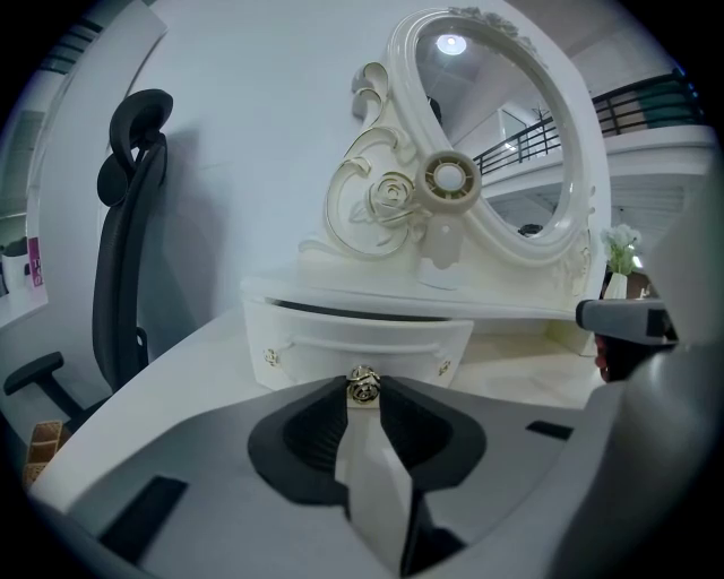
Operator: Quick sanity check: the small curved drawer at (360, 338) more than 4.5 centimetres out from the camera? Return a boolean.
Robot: true
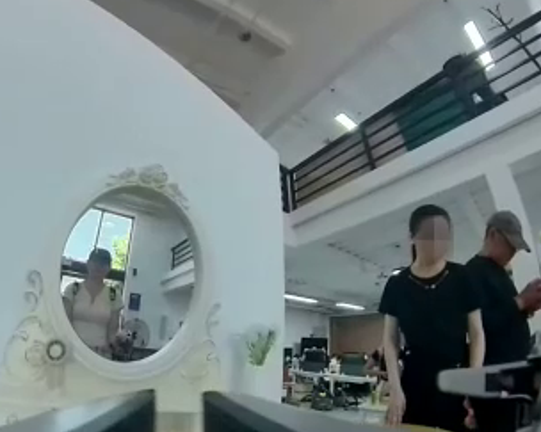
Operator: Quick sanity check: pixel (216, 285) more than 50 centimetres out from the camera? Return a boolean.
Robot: true
